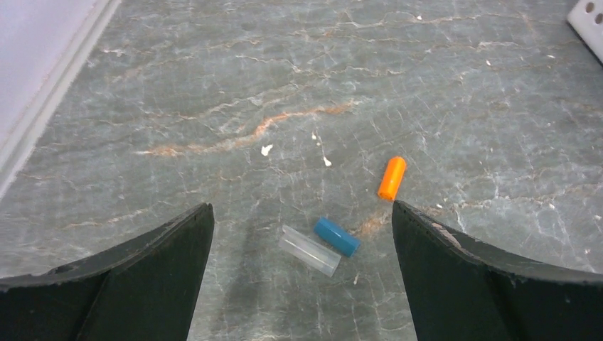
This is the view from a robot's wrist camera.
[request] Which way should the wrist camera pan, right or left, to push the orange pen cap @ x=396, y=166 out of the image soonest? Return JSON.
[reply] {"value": "left"}
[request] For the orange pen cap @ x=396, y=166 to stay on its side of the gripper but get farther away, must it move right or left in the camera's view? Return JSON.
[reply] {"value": "right"}
